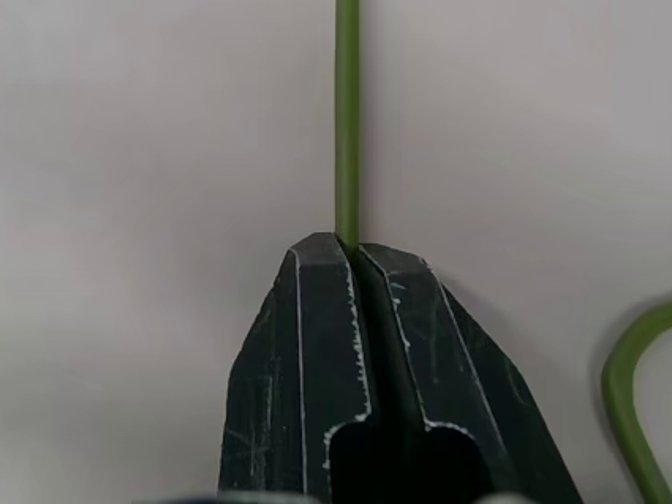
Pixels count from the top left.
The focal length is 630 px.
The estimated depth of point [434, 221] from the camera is 10.4 centimeters.
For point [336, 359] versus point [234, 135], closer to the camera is point [336, 359].
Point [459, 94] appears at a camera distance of 10.6 centimeters.
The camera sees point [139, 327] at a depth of 10.0 centimeters.
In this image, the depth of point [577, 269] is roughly 10.2 centimeters.
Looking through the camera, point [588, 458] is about 9.8 centimeters away.
